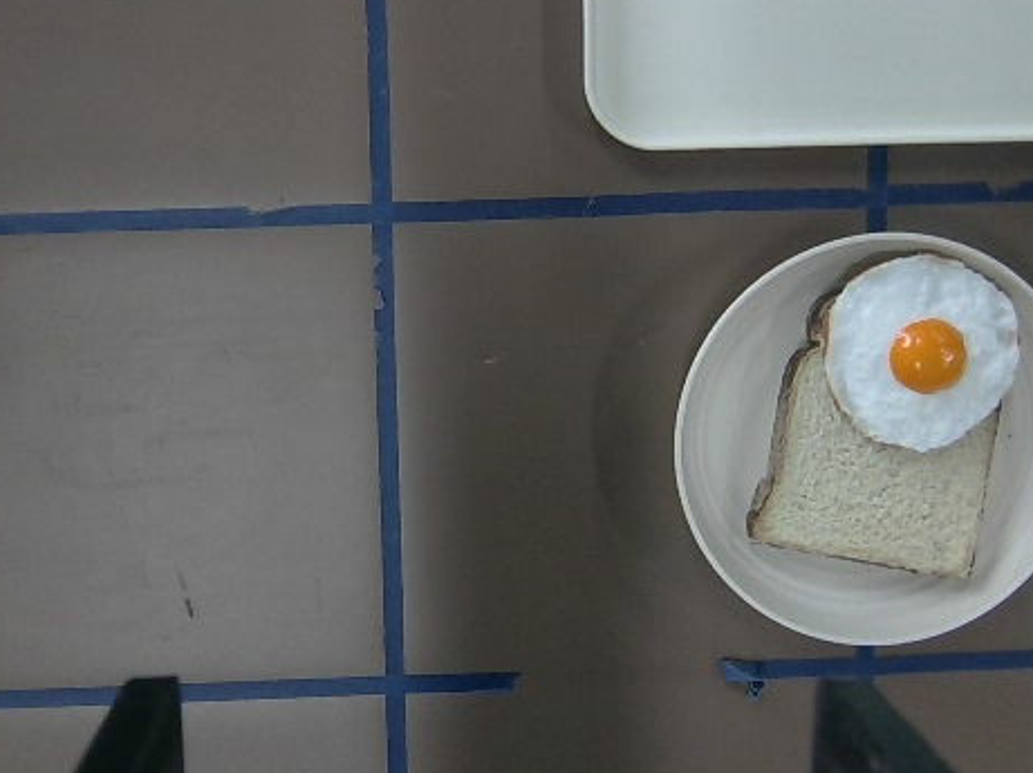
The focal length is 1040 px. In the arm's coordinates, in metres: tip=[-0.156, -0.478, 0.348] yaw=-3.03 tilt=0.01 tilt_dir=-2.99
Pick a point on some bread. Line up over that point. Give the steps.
Bread: pixel (843, 496)
Going straight down, the gripper lands at: (426, 371)
Offset right in the picture ≈ 0.203 m
Offset up in the picture ≈ -0.060 m
Picture right, in the arm's axes = (cos(yaw), sin(yaw)) = (cos(-3.03), sin(-3.03)) = (-0.994, -0.111)
Picture up, in the arm's axes = (-sin(yaw), cos(yaw)) = (0.111, -0.994)
Move = offset right · picture right + offset up · picture up = 0.203 · (-0.994, -0.111) + (-0.060) · (0.111, -0.994) = (-0.208, 0.037) m
New position = tip + move = (-0.156, -0.478) + (-0.208, 0.037) = (-0.364, -0.441) m
Length of the move = √((-0.208)² + 0.037²) = 0.211 m
Lined up before the move (within 0.02 m)? 0.211 ≥ 0.02, so no
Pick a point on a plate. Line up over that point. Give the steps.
Plate: pixel (823, 597)
Going straight down, the gripper lands at: (426, 371)
Offset right in the picture ≈ 0.199 m
Offset up in the picture ≈ -0.114 m
Picture right, in the arm's axes = (cos(yaw), sin(yaw)) = (cos(-3.03), sin(-3.03)) = (-0.994, -0.111)
Picture up, in the arm's axes = (-sin(yaw), cos(yaw)) = (0.111, -0.994)
Move = offset right · picture right + offset up · picture up = 0.199 · (-0.994, -0.111) + (-0.114) · (0.111, -0.994) = (-0.210, 0.091) m
New position = tip + move = (-0.156, -0.478) + (-0.210, 0.091) = (-0.366, -0.387) m
Length of the move = √((-0.210)² + 0.091²) = 0.229 m
Lined up before the move (within 0.02 m)? 0.229 ≥ 0.02, so no
